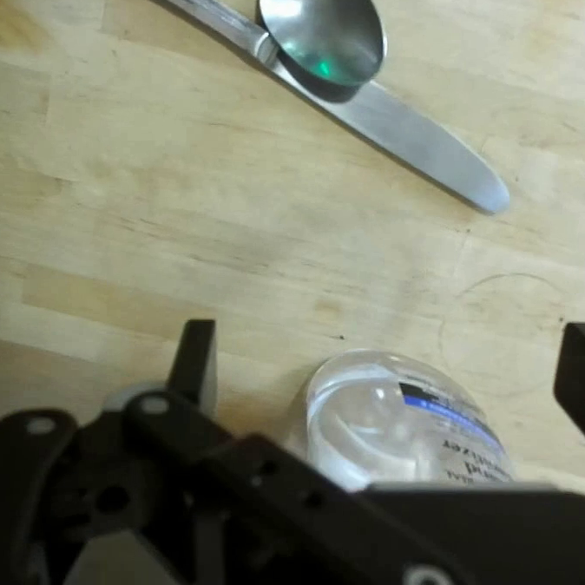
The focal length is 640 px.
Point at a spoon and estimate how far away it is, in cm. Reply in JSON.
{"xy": [318, 13], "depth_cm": 27.0}
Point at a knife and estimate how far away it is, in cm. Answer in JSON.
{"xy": [365, 108], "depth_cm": 28.6}
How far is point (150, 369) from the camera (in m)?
0.340
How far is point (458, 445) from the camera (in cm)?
25.8
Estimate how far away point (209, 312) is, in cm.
32.7
